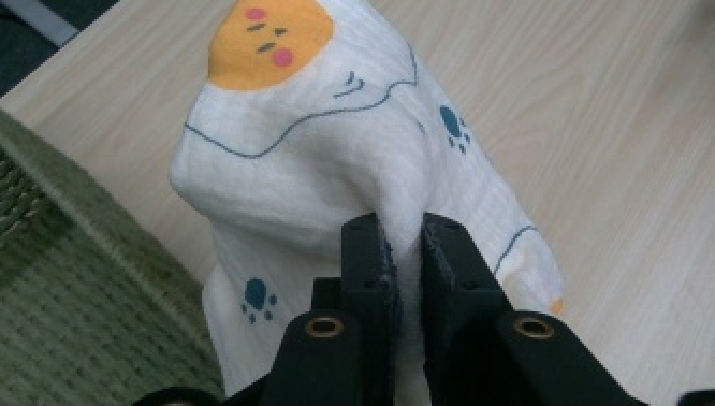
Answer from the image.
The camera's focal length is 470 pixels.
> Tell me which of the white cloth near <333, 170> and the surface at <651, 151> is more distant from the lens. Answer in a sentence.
The surface at <651, 151> is deeper.
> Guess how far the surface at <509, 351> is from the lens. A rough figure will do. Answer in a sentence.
The camera is 6 centimeters from the surface at <509, 351>.
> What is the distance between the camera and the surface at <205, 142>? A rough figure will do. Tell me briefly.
Estimated at 12 centimeters.
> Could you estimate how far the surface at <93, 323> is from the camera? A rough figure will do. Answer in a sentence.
The camera is 30 centimeters from the surface at <93, 323>.
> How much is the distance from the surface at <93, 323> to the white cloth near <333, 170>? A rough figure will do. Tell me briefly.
Straight line: 27 centimeters.
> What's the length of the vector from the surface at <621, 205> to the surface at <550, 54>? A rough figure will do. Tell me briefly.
Approximately 14 centimeters.
